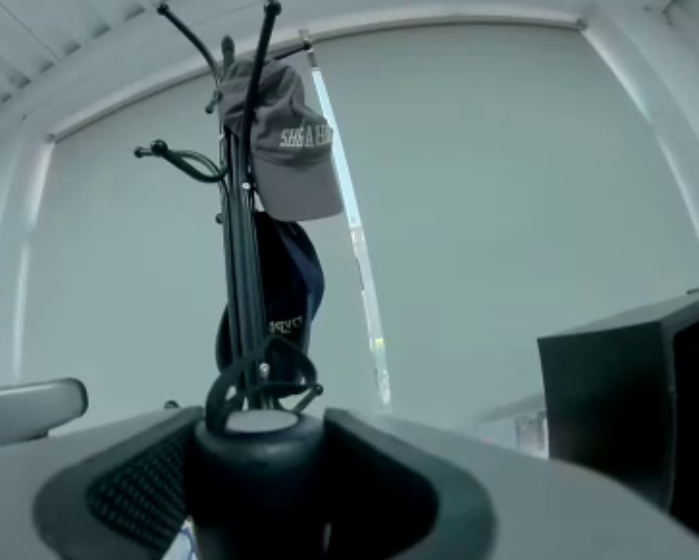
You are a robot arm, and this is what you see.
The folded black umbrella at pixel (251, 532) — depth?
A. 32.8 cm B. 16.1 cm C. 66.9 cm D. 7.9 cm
D
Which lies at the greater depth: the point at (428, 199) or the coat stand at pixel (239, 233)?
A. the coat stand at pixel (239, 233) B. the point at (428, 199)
B
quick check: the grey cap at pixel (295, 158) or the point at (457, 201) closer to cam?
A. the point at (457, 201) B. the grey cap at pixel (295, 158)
B
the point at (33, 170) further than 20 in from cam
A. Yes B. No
A
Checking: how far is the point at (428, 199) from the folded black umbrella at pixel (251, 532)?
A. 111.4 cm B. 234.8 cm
A
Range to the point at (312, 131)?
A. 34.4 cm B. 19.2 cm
A
